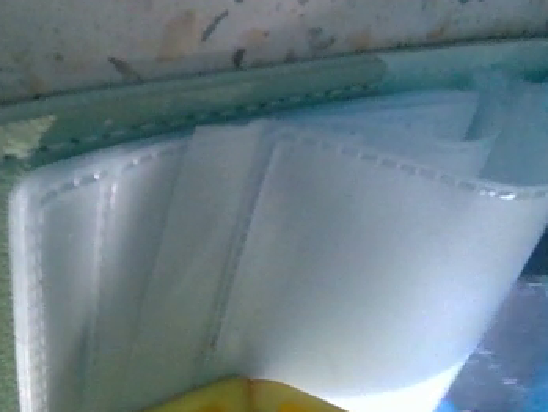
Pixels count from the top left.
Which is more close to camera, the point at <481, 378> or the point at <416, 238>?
the point at <416, 238>

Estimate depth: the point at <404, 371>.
~98mm

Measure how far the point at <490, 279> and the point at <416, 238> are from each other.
~15mm

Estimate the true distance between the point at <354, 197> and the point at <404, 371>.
~36mm

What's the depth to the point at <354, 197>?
~77mm

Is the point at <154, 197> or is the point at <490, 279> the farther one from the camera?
the point at <490, 279>

